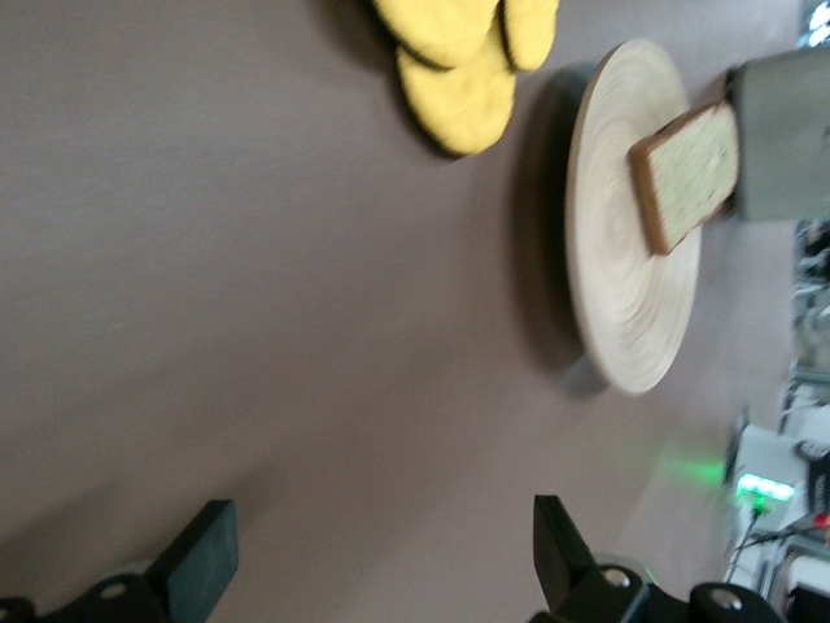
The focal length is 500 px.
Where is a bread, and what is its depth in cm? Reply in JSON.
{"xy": [684, 165], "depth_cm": 47.0}
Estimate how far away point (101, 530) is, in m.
0.171
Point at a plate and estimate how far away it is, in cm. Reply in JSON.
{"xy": [632, 295], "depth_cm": 45.4}
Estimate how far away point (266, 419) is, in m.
0.215
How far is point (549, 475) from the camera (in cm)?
40.5
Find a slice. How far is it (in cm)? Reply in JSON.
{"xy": [537, 35], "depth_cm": 29.8}
